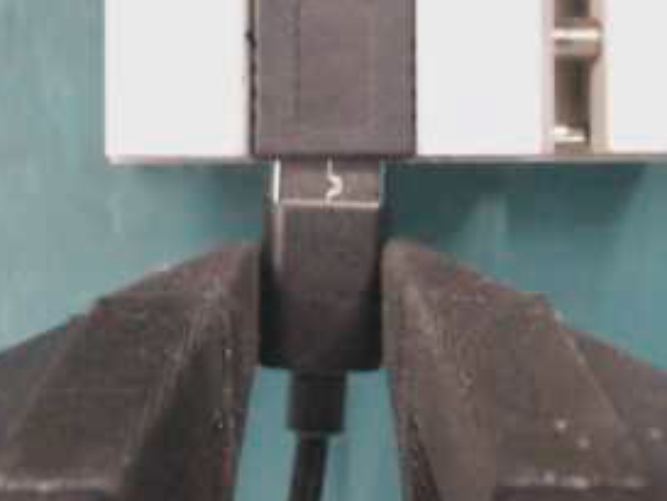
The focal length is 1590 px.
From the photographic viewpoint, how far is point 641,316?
0.183 metres

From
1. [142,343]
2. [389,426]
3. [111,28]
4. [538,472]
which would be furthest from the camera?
[389,426]

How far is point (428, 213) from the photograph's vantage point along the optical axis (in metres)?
0.179

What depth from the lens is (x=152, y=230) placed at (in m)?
0.175

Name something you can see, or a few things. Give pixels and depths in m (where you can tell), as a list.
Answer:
- socket (335, 32): 0.164 m
- USB cable (326, 338)

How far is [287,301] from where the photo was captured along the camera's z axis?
16.8 cm

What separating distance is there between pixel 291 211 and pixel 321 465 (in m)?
0.029

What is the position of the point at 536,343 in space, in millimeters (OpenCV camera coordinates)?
(15, 7, 115)

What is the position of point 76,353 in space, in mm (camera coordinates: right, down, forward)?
(-18, 7, 111)

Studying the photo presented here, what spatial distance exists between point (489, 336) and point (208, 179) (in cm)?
6.5

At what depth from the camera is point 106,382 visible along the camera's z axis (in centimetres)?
10.3

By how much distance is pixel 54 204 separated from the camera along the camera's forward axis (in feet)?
0.569

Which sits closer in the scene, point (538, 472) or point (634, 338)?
point (538, 472)

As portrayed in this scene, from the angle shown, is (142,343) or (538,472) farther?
(142,343)

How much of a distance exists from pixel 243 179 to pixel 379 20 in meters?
0.029

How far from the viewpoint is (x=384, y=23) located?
0.513 feet

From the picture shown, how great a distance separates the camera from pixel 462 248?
18.0 cm
